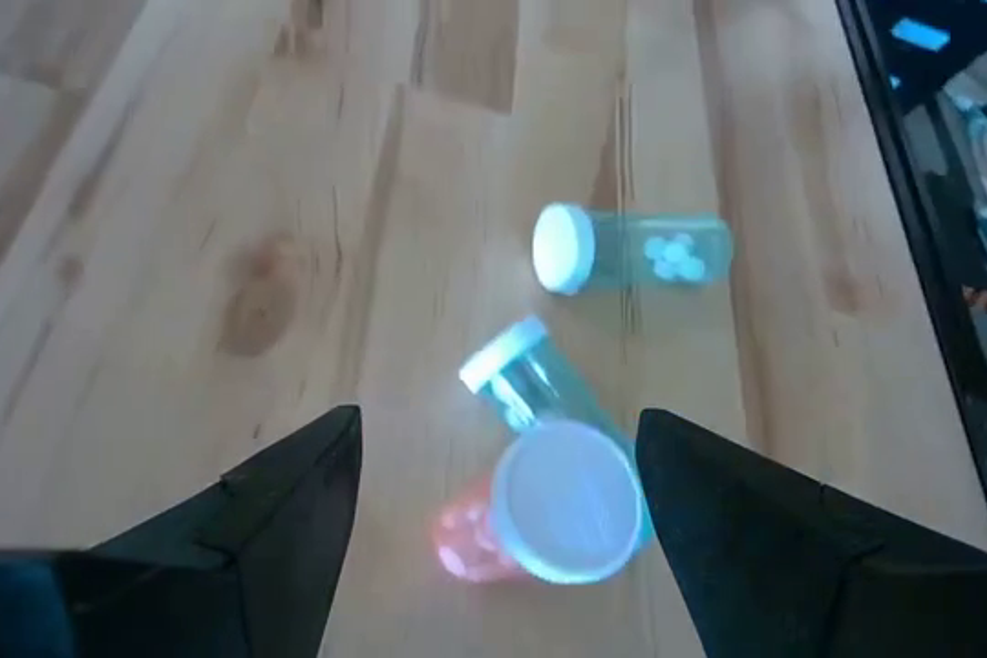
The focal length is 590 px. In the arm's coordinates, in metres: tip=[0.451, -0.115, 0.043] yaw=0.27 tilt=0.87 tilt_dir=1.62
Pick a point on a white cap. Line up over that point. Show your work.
White cap: at (569, 510)
Spot straight below the gripper: (512, 437)
Offset right in the image ≈ 0.006 m
Offset up in the image ≈ -0.014 m
Image right, in the arm's axes = (cos(yaw), sin(yaw)) = (cos(0.27), sin(0.27)) = (0.964, 0.267)
Image up, in the arm's axes = (-sin(yaw), cos(yaw)) = (-0.267, 0.964)
Move = offset right · image right + offset up · image up = 0.006 · (0.964, 0.267) + (-0.014) · (-0.267, 0.964) = (0.010, -0.012) m
New position = tip + move = (0.451, -0.115) + (0.010, -0.012) = (0.461, -0.127) m
Distance to move = √(0.010² + (-0.012)²) = 0.016 m
Lined up already (within 0.02 m)? 0.016 < 0.02, so yes
